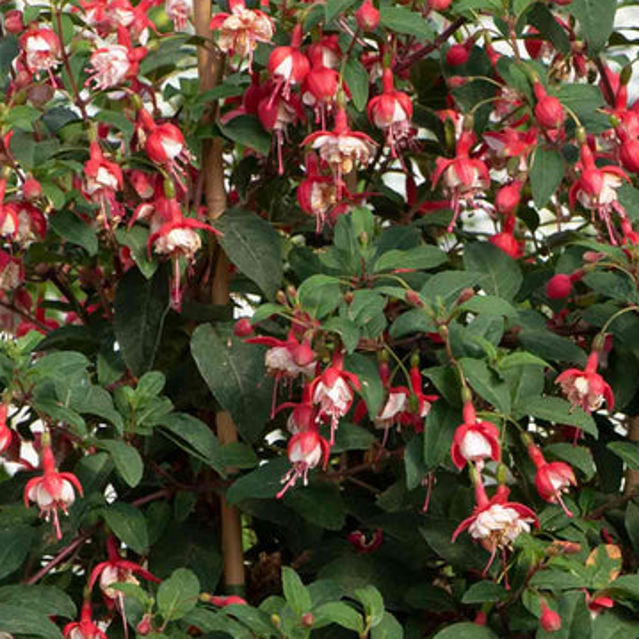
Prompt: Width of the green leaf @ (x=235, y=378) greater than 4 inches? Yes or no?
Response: No.

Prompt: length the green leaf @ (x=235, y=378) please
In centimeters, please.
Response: 6.9

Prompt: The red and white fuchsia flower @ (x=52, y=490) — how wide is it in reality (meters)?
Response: 0.029

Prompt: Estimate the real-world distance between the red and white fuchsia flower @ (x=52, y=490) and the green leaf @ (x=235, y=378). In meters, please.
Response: 0.148

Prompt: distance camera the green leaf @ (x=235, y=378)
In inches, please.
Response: 59.1

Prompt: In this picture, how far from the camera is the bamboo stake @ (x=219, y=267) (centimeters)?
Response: 156.8

